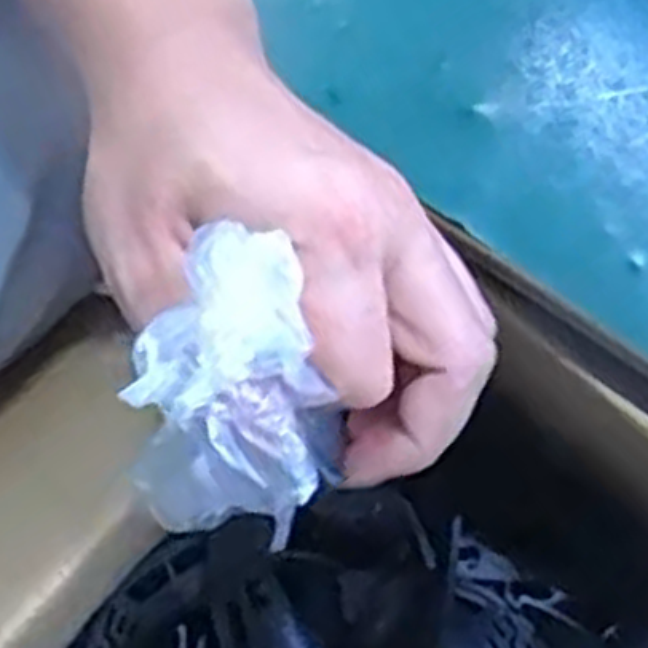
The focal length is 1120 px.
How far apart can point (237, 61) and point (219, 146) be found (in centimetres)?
3.7

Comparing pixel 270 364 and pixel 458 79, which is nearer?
pixel 270 364

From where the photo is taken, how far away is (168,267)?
29.3 centimetres

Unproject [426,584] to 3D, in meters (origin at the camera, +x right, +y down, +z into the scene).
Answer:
(0.042, 0.102, 0.457)

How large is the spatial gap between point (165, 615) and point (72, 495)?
0.337 feet

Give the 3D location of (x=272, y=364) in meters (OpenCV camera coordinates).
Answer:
(-0.012, 0.009, 0.283)

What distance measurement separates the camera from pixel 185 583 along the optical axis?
47.0 centimetres

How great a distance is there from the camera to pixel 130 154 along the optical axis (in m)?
0.306

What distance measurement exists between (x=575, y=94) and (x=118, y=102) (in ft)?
0.494

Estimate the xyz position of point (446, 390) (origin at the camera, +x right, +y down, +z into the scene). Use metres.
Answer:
(0.033, 0.017, 0.303)

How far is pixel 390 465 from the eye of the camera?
12.55 inches

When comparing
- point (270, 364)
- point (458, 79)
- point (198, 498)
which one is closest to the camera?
point (270, 364)

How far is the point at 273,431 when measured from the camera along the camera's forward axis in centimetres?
29.2

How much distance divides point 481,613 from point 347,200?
0.756ft

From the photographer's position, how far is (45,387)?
452mm

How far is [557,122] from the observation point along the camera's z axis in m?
0.366

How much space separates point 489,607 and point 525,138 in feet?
0.653

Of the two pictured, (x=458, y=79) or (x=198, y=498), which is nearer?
(x=198, y=498)

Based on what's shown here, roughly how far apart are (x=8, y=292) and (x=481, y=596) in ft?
0.723

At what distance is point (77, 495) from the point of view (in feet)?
1.269

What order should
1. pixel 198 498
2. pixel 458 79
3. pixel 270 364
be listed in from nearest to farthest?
pixel 270 364 < pixel 198 498 < pixel 458 79

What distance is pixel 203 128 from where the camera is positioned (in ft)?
0.975
